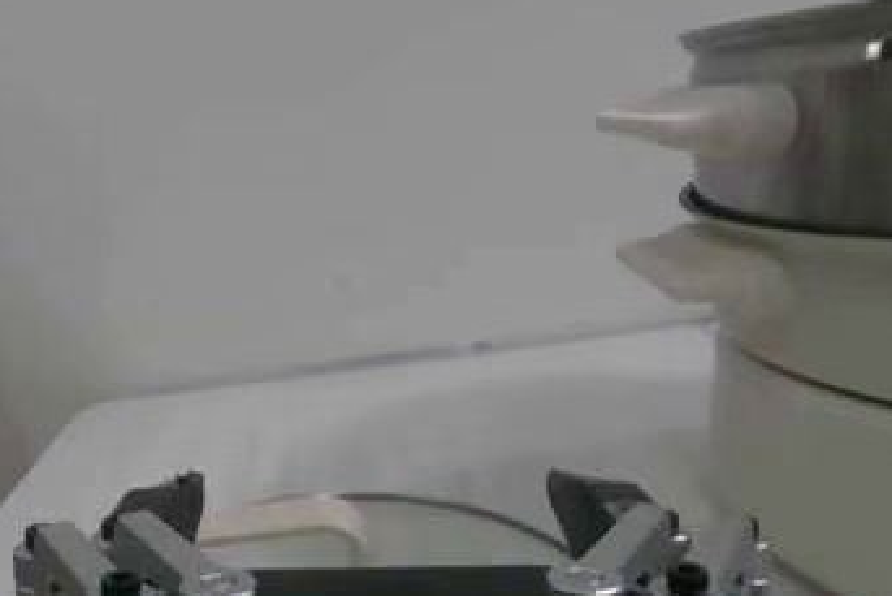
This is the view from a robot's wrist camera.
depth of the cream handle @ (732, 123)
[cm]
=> 29.4 cm.
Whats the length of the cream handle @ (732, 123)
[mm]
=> 75 mm.
